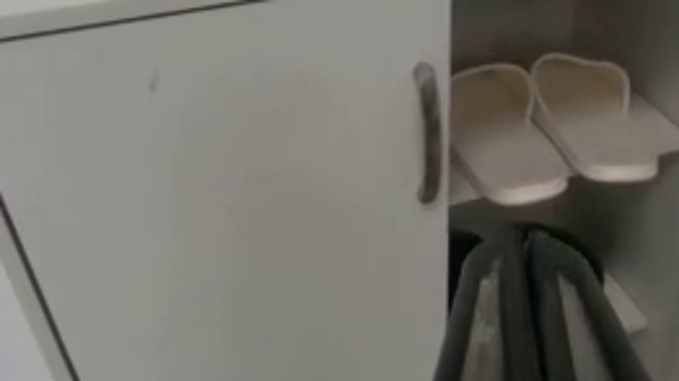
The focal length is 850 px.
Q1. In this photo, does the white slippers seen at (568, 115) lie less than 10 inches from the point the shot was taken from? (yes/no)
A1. no

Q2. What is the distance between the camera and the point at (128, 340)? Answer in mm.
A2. 471 millimetres

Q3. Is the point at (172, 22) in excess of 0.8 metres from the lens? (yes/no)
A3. no

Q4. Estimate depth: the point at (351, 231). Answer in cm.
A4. 48.1 centimetres

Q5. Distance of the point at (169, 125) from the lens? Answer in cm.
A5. 41.3 centimetres

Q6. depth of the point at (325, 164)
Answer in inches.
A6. 17.8 inches

